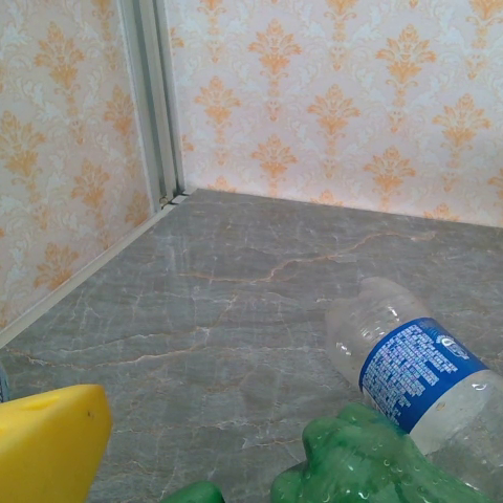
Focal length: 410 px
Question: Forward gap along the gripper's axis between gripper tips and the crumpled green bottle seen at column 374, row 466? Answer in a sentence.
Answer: Only counting the approach direction, the crumpled green bottle seen at column 374, row 466 is forward of the fingertip plane by 0.034 m.

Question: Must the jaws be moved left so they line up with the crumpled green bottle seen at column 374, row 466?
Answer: Nope

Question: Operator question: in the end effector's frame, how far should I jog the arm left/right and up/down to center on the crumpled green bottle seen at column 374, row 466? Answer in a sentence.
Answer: The alignment correction needed for the crumpled green bottle seen at column 374, row 466 in the gripper frame is 0.026 m right and 0.067 m down.

